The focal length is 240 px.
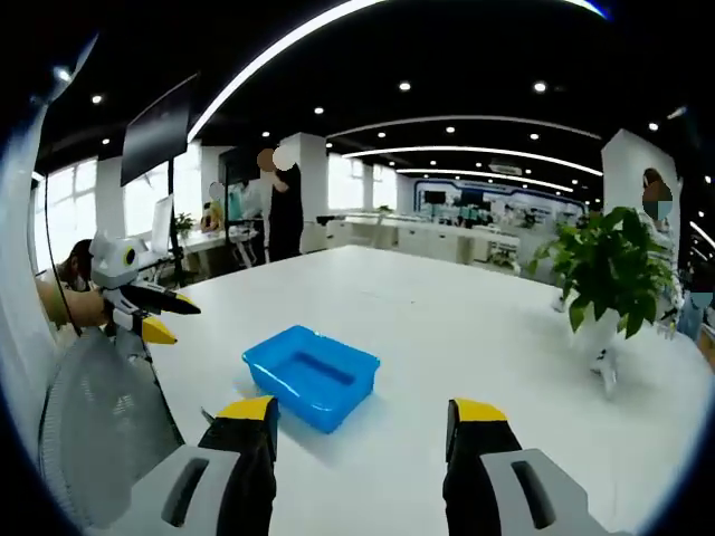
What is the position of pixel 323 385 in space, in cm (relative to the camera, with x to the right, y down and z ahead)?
(-5.3, 14.2, 31.4)

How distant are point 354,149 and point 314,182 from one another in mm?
1723

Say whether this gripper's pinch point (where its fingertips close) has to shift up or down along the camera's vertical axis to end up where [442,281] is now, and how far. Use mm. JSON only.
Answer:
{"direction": "up", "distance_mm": 78}

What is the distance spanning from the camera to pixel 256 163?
1.589 meters

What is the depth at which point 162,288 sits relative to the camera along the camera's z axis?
0.888ft

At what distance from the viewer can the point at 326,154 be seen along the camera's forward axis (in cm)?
430.4

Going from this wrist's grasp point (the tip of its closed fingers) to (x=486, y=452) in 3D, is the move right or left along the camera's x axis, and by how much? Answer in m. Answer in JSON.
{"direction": "right", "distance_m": 0.036}

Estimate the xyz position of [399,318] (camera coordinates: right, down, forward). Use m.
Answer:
(0.087, 0.073, 0.525)

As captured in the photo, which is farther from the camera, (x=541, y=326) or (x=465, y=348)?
(x=541, y=326)

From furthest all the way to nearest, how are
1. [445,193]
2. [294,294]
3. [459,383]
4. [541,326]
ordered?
[445,193], [294,294], [541,326], [459,383]

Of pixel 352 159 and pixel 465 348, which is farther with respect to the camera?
pixel 352 159

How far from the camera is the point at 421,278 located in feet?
2.672

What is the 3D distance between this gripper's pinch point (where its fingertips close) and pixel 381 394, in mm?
202

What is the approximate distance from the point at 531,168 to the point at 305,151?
4627 millimetres

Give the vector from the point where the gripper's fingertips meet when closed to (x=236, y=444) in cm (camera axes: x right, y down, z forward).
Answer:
(-4.7, -0.7, -6.6)

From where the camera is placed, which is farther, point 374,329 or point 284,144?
point 284,144

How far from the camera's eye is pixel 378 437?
236 mm

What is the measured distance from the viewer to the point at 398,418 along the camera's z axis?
26.4 cm

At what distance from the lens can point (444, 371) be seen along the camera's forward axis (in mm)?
350

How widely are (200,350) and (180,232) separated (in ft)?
9.376

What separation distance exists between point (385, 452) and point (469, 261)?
3.340 m

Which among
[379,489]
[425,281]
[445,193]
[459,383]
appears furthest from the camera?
[445,193]

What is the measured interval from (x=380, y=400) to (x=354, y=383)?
0.208 feet

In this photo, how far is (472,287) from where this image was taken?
73.3 centimetres

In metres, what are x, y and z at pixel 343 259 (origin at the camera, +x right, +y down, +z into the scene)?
(-0.076, -0.119, 1.034)

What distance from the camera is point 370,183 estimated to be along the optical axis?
5223 millimetres

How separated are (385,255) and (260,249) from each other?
1.938 meters
